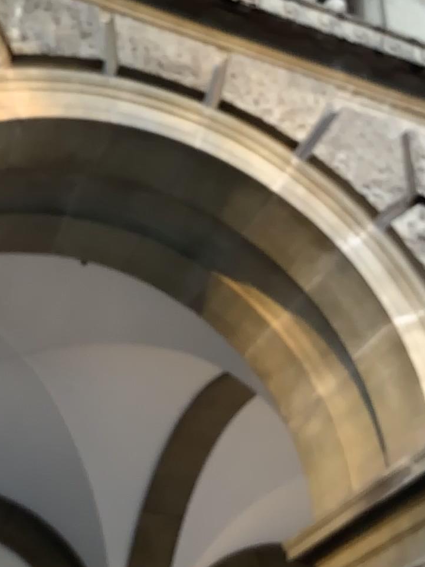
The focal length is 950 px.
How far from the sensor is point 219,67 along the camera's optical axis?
14.8ft

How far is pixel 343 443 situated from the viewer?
14.9 ft

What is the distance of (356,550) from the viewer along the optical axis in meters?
4.26

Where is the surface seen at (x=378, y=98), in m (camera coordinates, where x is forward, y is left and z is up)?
(4.95, -0.85, 0.95)

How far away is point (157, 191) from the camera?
4.53m

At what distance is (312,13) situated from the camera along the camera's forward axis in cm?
481

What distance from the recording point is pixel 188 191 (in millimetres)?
4495

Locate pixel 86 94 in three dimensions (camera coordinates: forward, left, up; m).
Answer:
(4.16, 0.55, 0.82)

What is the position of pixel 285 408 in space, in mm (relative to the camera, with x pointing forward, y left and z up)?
(4960, -381, -650)

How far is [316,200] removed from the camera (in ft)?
14.3

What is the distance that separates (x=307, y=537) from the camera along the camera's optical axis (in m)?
4.57

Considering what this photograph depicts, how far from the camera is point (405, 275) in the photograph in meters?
4.31
